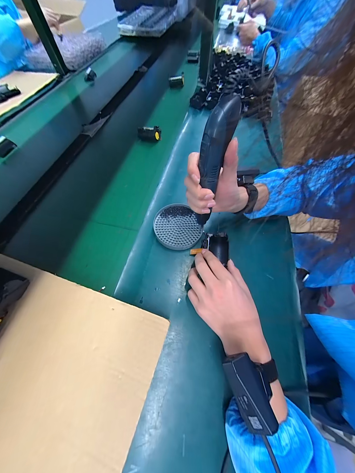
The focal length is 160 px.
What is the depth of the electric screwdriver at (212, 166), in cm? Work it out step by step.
Opposite edges: (236, 94), (197, 221)
Real span across the view ~ 20.6 cm
Span in the image = sqrt((236 - 197)**2 + (221 - 94)**2) = 133 px
Distance from the camera = focal length * real span / span in the image = 160 * 20.6 / 133 = 24.8 cm
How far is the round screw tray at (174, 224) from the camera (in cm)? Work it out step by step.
Opposite edges: (152, 227), (203, 227)
Real span across the view ~ 11.7 cm
Span in the image = 203 - 152 = 51 px
Distance from the camera = focal length * real span / span in the image = 160 * 11.7 / 51 = 36.7 cm
